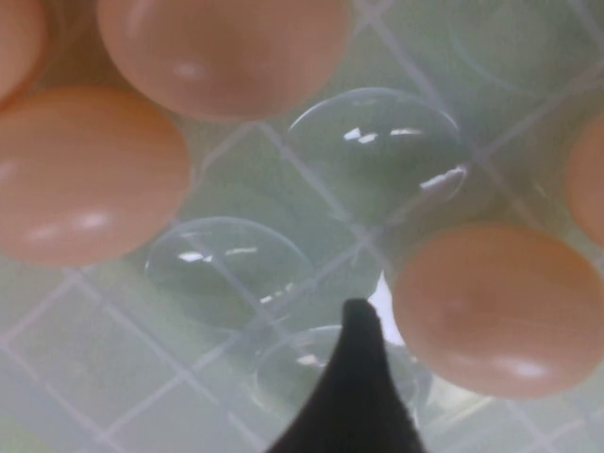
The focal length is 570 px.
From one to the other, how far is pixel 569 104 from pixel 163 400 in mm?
162

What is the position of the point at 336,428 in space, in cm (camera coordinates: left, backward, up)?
(-0.5, -6.9, -2.4)

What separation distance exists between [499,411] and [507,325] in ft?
0.258

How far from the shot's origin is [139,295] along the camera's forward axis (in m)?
0.190

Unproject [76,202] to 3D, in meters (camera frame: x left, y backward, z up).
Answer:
(0.050, -0.132, 0.007)

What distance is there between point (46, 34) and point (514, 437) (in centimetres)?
19.5

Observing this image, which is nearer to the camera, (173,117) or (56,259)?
(56,259)

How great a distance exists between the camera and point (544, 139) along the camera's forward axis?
159 millimetres

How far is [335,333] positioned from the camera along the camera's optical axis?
188 mm

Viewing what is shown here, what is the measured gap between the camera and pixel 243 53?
0.390ft

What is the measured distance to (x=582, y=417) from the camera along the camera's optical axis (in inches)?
7.79

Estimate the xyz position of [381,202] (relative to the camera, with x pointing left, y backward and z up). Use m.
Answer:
(-0.026, -0.170, 0.009)

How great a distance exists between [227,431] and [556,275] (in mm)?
129

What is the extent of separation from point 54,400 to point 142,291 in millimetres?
60

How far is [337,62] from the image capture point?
0.132 meters

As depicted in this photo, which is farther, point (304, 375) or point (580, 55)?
point (304, 375)

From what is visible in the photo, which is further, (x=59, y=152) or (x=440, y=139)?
(x=440, y=139)

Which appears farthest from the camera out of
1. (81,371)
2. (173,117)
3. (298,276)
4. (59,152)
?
(81,371)

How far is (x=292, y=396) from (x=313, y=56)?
0.124 metres

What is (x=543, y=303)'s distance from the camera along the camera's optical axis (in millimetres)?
135

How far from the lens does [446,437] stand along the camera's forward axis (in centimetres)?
20.7

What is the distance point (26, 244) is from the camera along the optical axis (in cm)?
13.6

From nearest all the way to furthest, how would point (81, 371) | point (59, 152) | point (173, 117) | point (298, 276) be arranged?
point (59, 152) → point (173, 117) → point (298, 276) → point (81, 371)
